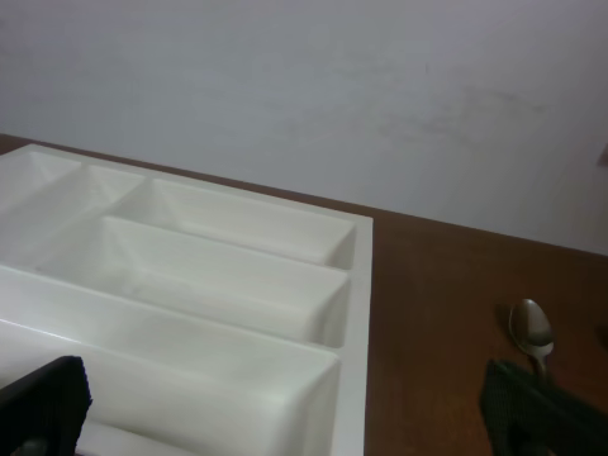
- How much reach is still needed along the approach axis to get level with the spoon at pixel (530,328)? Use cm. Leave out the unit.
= 24.2
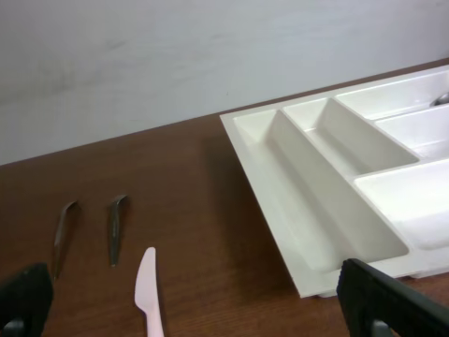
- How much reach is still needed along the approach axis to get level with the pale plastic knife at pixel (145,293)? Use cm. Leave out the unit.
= 13.7
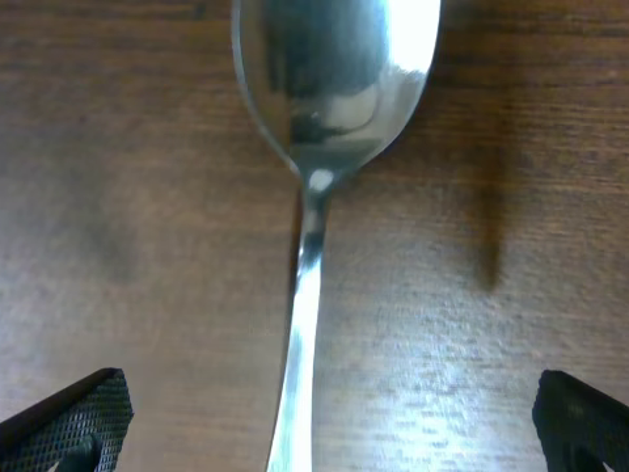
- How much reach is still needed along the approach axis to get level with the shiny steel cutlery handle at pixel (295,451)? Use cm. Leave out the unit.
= 2.1
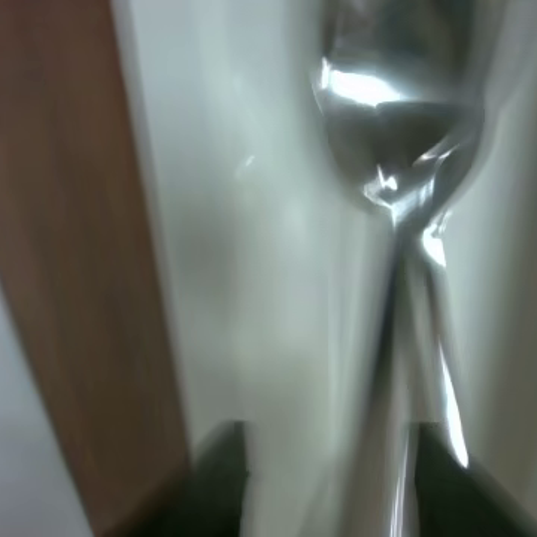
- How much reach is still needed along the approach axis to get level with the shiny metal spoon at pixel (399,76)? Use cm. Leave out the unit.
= 5.6
